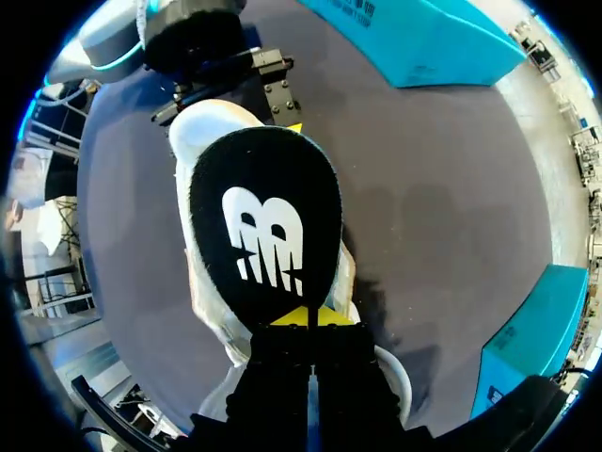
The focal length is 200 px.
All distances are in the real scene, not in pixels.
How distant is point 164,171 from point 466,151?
40.1 centimetres

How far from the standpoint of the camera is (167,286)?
19.1 cm

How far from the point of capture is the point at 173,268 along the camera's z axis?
191mm

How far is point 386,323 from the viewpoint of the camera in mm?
193

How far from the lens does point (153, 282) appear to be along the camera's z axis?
19.1 cm

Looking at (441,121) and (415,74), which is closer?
(415,74)

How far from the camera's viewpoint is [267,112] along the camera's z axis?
19.2cm

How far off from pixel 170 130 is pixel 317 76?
0.653ft

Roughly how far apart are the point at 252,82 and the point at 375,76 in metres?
0.161

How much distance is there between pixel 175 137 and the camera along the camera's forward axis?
0.081 metres

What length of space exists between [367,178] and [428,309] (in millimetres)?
167

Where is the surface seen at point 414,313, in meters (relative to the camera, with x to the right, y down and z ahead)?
(0.115, 0.093, 0.193)

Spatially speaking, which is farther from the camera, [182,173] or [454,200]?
[454,200]

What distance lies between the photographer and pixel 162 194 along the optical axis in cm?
19.2

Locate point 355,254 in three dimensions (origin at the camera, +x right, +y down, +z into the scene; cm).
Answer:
(4.1, 2.3, 19.3)

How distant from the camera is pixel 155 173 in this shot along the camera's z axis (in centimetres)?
19.2

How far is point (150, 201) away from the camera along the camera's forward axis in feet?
0.628

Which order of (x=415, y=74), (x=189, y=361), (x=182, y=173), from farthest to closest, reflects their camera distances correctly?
(x=189, y=361) > (x=415, y=74) > (x=182, y=173)

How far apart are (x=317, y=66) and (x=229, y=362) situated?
0.394 m

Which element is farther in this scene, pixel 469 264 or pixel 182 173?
pixel 469 264

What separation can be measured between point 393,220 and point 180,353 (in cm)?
32.5

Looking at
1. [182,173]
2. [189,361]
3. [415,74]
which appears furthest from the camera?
[189,361]

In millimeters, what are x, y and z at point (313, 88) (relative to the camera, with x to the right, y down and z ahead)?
(-1, -173, 193)
